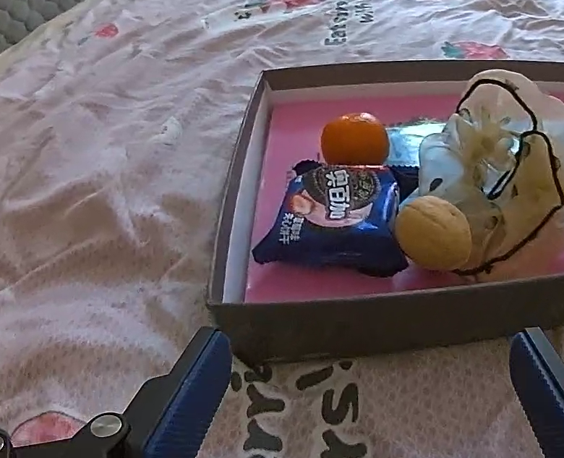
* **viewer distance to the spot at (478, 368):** 6.1 inches.
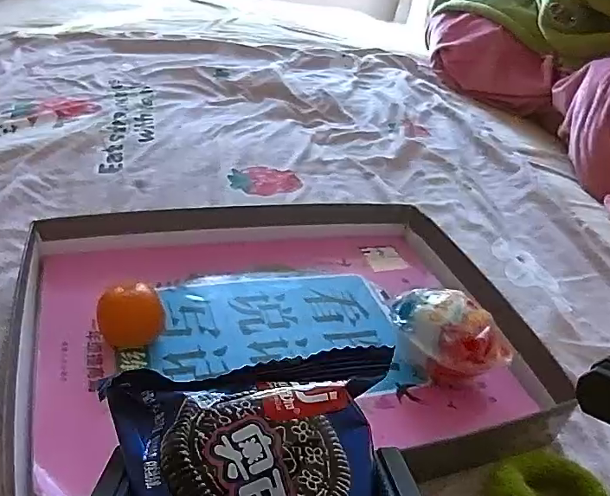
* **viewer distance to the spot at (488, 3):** 38.7 inches.
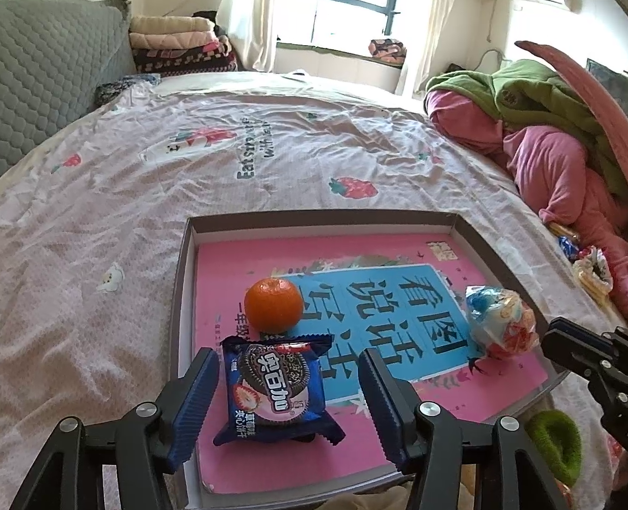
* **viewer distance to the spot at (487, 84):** 28.4 inches.
